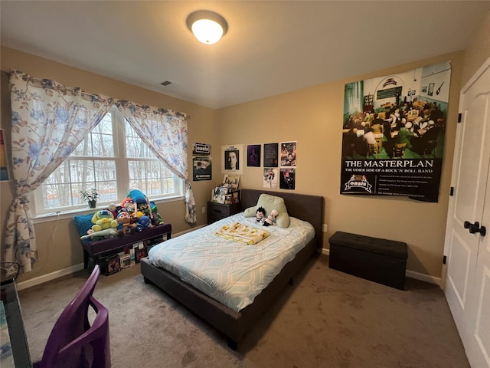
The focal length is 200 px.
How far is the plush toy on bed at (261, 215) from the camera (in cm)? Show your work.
Endpoints: (261, 206), (259, 222)
Physical size ≈ 24.5 cm
Size in the image = √((261 − 259)² + (222 − 206)²) = 16 px
Depth = focal length × physical size / size in the image = 200 × 24.5 / 16 = 306.2 cm
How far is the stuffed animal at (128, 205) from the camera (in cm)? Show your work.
Endpoints: (128, 196), (128, 212)
Physical size ≈ 21.0 cm
Size in the image = 212 − 196 = 16 px
Depth = focal length × physical size / size in the image = 200 × 21.0 / 16 = 262.5 cm
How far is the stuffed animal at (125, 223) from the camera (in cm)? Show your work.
Endpoints: (125, 211), (125, 234)
Physical size ≈ 29.7 cm
Size in the image = 234 − 211 = 23 px
Depth = focal length × physical size / size in the image = 200 × 29.7 / 23 = 258.3 cm
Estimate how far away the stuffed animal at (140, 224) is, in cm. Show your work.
Endpoints: (132, 223), (151, 223)
Physical size ≈ 24.6 cm
Size in the image = 151 − 132 = 19 px
Depth = focal length × physical size / size in the image = 200 × 24.6 / 19 = 258.9 cm
